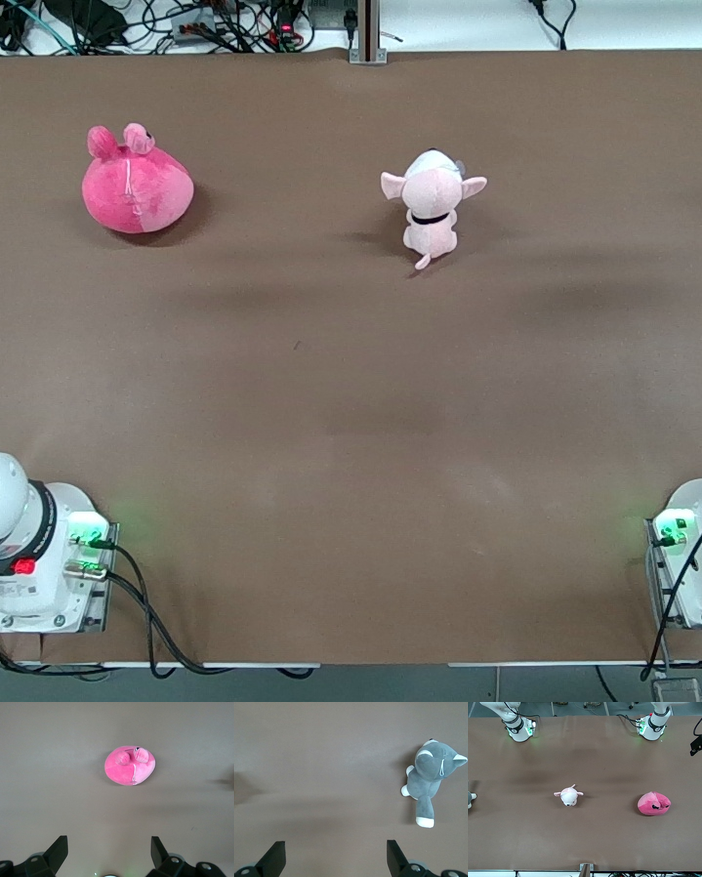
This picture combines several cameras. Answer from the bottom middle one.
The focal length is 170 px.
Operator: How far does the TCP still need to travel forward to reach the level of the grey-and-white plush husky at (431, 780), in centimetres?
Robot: 35.3 centimeters
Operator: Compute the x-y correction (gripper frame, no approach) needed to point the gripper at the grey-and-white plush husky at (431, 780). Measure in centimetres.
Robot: 26.5 centimeters right and 1.9 centimeters up
